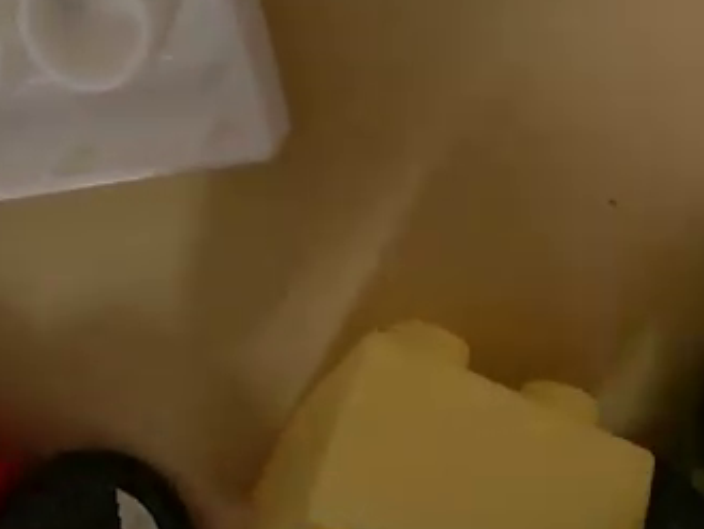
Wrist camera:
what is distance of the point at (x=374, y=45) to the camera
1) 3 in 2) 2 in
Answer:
1
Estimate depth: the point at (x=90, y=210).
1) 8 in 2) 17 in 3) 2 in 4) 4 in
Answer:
4
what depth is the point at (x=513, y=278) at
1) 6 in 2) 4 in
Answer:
2
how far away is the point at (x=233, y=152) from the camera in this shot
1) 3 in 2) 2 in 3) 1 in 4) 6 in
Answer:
1
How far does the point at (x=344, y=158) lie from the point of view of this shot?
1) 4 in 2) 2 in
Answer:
1
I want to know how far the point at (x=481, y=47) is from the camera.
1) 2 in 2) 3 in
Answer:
2
